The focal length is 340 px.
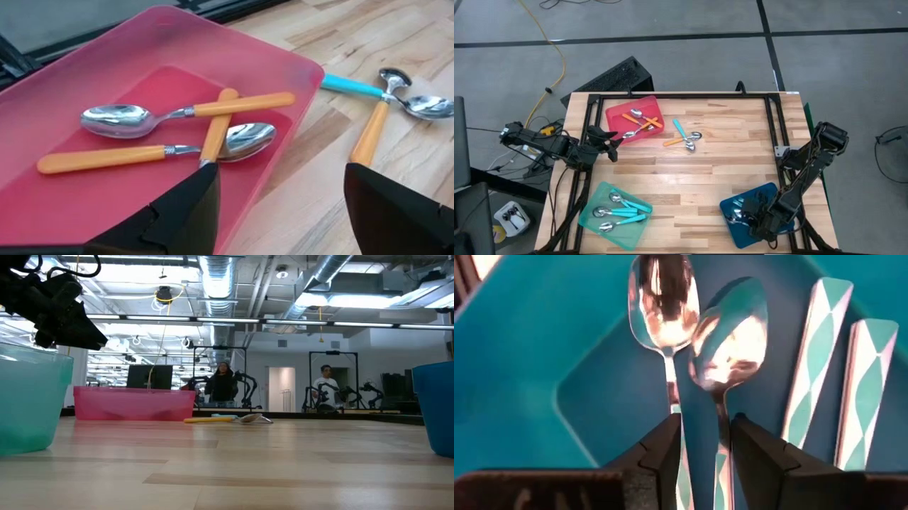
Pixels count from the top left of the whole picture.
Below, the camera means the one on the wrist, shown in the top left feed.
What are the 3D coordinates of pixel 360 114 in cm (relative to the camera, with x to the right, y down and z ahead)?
(14.5, -1.4, 35.7)

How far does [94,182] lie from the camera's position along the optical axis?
274 mm

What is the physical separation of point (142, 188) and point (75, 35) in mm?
1751

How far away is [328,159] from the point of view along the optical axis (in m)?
0.310

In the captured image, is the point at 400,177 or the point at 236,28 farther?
the point at 236,28

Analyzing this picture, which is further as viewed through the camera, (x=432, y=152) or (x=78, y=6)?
(x=78, y=6)

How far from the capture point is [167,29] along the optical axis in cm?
35.6

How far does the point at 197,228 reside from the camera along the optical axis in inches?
3.04

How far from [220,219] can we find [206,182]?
6.99 inches

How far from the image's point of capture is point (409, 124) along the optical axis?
0.354 m

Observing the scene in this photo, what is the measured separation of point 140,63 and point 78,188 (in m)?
0.145

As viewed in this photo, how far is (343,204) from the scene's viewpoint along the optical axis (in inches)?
10.94

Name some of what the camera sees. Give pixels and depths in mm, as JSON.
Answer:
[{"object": "orange spoon", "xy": [370, 132], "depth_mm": 328}, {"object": "red tray", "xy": [217, 52], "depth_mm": 349}, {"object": "turquoise spoon", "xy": [353, 86], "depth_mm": 371}]

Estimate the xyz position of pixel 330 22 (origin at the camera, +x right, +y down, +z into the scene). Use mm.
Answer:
(155, -158, 493)

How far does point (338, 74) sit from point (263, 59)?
0.129 m

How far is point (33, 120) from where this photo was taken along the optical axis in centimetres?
27.3

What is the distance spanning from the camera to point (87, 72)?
12.03 inches

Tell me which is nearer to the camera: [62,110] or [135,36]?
[62,110]
